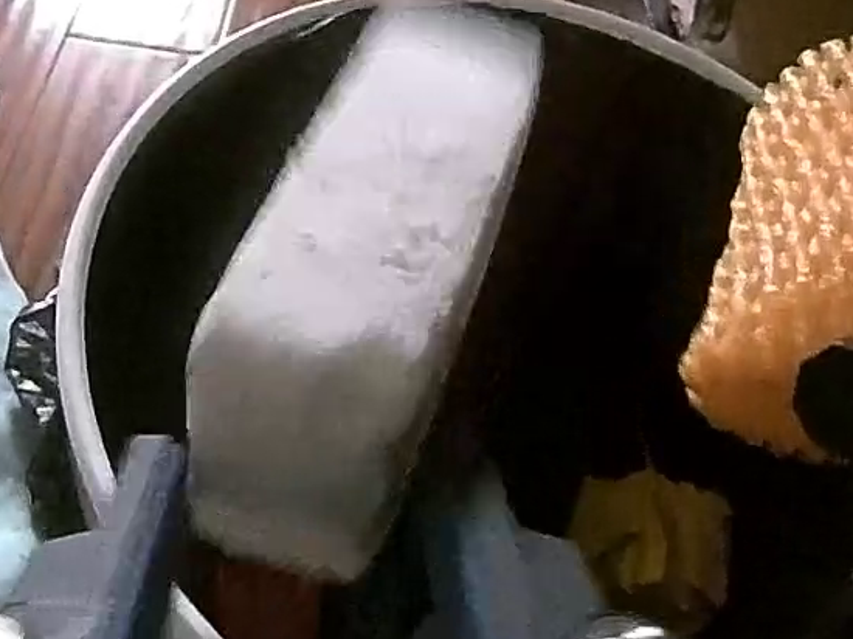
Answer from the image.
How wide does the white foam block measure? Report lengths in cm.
3 centimeters
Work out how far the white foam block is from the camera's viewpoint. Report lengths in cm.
11 centimeters
